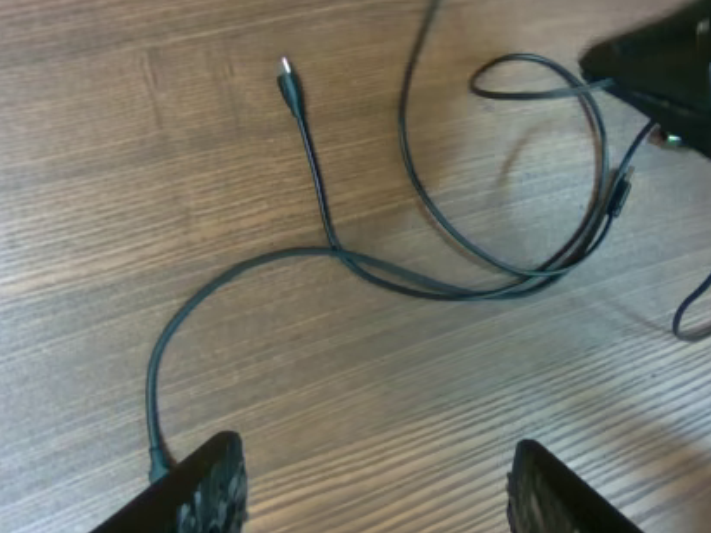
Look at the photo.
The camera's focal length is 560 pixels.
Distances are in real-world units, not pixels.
The distance from pixel (232, 324) to pixel (168, 286) is 37 millimeters.
Checking pixel (642, 154) against pixel (232, 324), the farther from the camera turns out to be pixel (642, 154).
In the real scene, pixel (488, 478) and pixel (506, 298) are separated by 114 millimeters, point to point.
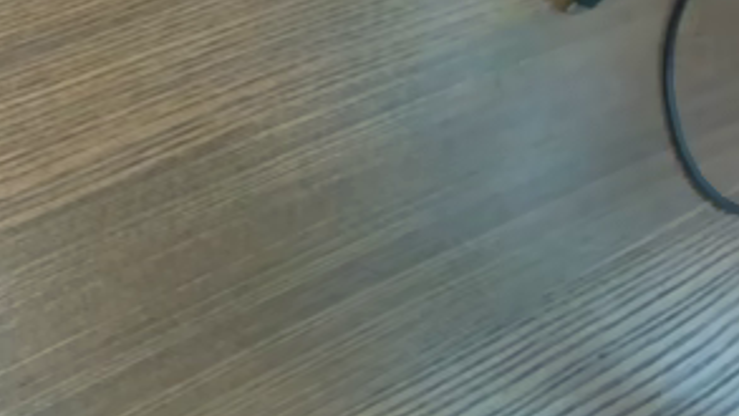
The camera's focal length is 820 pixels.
The distance from pixel (520, 104) to pixel (535, 245) is 63 millimeters.
Checking pixel (59, 271) against pixel (541, 381), the farther from the camera turns out to be pixel (541, 381).
In the real scene, pixel (366, 387) and pixel (59, 271) are separated by 134 millimeters, point to point.
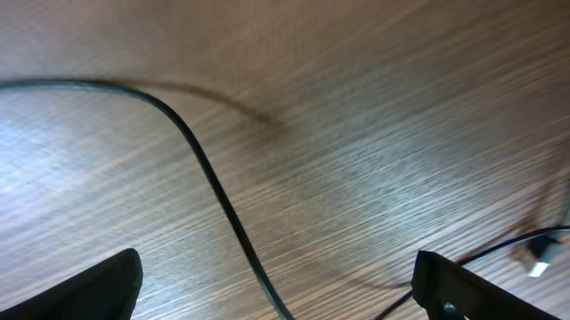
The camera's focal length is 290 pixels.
The distance from pixel (382, 113) to pixel (436, 20) is 48 millimeters.
Checking pixel (218, 282) against pixel (436, 20), the farther from the camera turns out to be pixel (218, 282).
In the real scene, pixel (443, 94) and pixel (314, 283) are separated by 127 millimeters, point to point.
